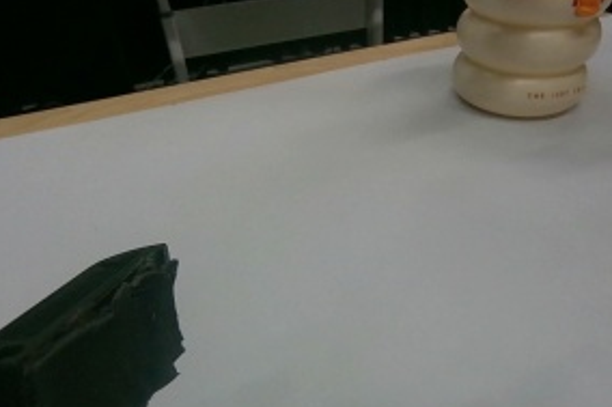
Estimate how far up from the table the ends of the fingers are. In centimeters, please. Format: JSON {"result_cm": 7.6}
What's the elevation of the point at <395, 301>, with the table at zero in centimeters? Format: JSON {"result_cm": 0.0}
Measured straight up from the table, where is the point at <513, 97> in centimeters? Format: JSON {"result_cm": 1.8}
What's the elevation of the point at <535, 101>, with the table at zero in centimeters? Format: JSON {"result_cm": 1.6}
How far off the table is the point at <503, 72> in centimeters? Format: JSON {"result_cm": 3.3}
